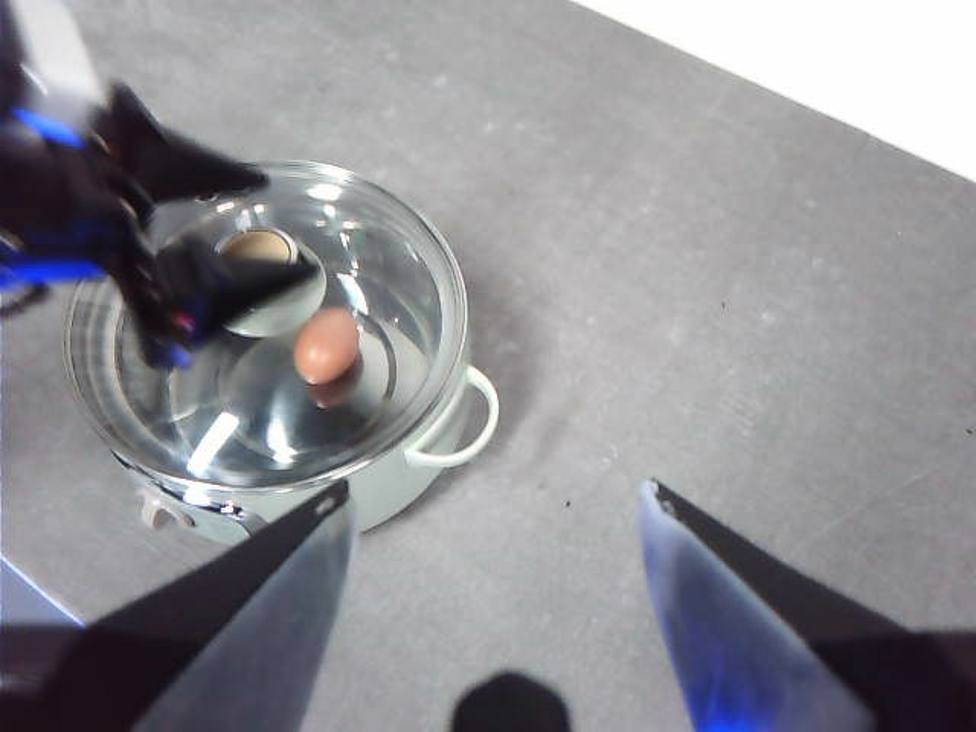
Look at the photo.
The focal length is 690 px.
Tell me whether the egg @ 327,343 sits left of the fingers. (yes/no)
Yes

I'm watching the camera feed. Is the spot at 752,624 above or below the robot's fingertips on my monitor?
The spot at 752,624 appears below the robot's fingertips in the photo.

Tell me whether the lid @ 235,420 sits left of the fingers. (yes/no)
Yes

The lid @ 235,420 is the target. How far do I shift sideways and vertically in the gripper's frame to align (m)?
To line the gripper up with the lid @ 235,420 in its own frame, it should move 0.195m to the left and 0.151m down.

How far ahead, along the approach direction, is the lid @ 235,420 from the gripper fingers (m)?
Projected onto the approach axis, the distance from the fingertips to the lid @ 235,420 comes to 0.346m.

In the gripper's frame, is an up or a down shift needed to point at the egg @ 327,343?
In the end effector's frame, pointing straight at the egg @ 327,343 requires the gripper to move down.

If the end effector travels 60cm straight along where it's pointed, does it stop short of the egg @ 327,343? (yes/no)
No

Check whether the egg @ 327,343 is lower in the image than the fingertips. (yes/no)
No.

